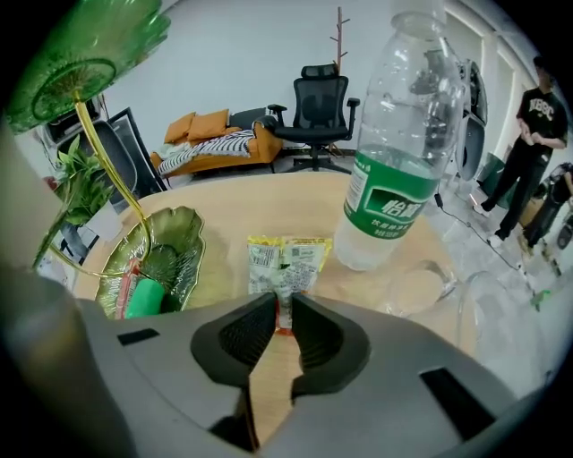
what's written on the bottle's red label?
the label is green, not red, with white chinese characters.
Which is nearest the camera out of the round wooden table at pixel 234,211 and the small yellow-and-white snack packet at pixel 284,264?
small yellow-and-white snack packet
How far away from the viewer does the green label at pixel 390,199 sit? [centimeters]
7.2
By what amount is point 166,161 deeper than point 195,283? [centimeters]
123.2
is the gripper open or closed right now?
it's slightly open, with a narrow gap between the jaws.
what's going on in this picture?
a gripper is reaching toward a small packet on a wooden table that also holds a plastic bottle and a green leaf-like dish, with an office chair, a couch and a person in the background.
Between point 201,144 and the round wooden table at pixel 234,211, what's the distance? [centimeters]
174.8
